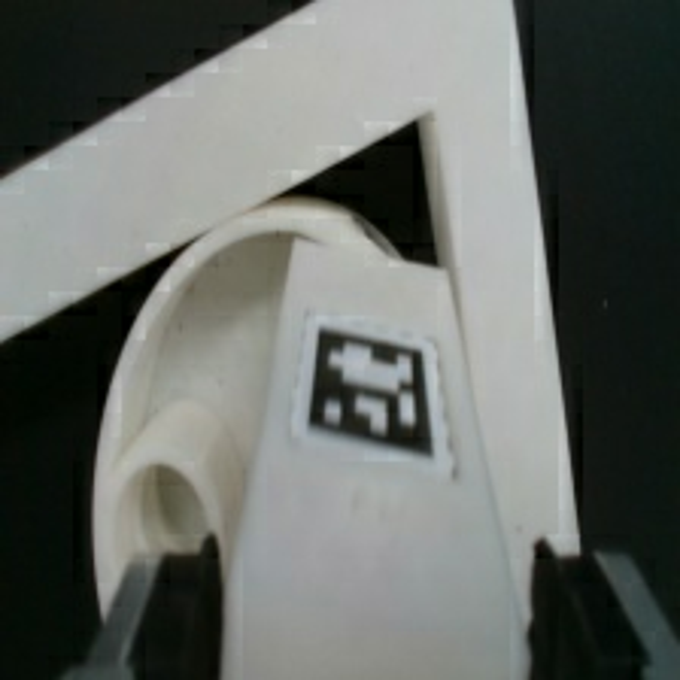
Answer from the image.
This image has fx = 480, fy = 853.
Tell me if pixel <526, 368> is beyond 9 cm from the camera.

yes

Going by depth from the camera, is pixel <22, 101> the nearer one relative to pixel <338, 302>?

no

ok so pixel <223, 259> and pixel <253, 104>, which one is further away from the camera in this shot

pixel <223, 259>

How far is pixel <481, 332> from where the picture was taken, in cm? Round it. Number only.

12

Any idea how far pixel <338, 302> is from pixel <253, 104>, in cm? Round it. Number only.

4

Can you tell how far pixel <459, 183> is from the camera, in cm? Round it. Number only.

11

